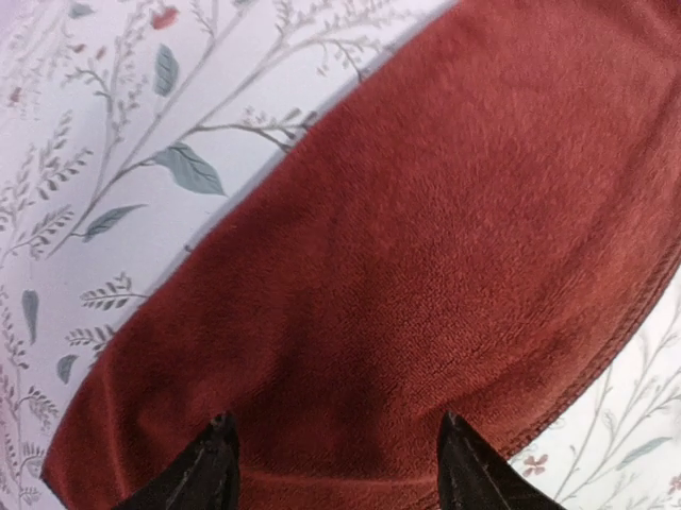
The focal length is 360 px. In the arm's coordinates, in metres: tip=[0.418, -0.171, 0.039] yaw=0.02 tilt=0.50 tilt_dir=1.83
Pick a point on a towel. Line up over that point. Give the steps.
Towel: pixel (462, 243)
Spot straight below the gripper: (348, 401)
Offset right in the picture ≈ 0.038 m
Offset up in the picture ≈ 0.054 m
Picture right, in the arm's axes = (cos(yaw), sin(yaw)) = (cos(0.02), sin(0.02)) = (1.000, 0.020)
Picture up, in the arm's axes = (-sin(yaw), cos(yaw)) = (-0.020, 1.000)
Move = offset right × picture right + offset up × picture up = 0.038 × (1.000, 0.020) + 0.054 × (-0.020, 1.000) = (0.037, 0.055) m
Goal = tip + move = (0.418, -0.171) + (0.037, 0.055) = (0.455, -0.116) m
Distance to move = √(0.037² + 0.055²) = 0.066 m
Lined up to begin with (within 0.02 m)? 0.066 ≥ 0.02, so no
